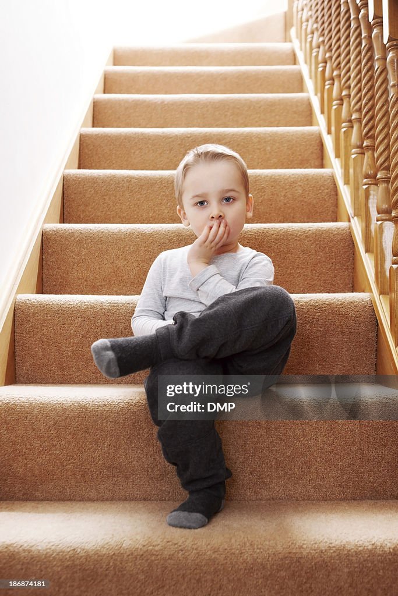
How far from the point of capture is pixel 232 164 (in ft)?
3.83

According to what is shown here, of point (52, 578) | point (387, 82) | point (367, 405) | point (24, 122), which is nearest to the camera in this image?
point (52, 578)

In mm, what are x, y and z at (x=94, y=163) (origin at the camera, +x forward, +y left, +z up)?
(1956, 353, 454)

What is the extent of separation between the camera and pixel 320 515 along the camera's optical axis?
91 centimetres

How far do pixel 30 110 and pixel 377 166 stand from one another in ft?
2.91

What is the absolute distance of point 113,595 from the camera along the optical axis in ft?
2.63

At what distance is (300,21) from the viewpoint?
102 inches

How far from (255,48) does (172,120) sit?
2.61 feet

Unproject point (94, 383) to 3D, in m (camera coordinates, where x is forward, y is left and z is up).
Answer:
(1.20, 0.22, -0.18)

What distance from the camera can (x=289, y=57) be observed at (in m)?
2.65

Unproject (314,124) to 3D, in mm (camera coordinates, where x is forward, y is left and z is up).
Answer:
(2072, -415, 621)

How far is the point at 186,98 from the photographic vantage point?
216 cm

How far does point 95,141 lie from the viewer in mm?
1950

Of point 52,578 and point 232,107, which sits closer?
point 52,578

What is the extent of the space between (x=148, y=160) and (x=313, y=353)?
3.25 feet

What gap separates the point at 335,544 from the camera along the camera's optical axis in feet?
2.69

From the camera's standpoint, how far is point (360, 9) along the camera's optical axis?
1.42 m

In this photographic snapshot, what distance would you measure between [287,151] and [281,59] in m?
0.97

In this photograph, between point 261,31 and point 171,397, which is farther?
point 261,31

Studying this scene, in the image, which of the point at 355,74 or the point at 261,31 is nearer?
the point at 355,74

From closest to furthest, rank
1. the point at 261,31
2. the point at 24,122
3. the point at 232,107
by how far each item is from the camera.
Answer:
the point at 24,122
the point at 232,107
the point at 261,31

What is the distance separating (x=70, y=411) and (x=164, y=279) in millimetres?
321

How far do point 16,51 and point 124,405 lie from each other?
95 centimetres
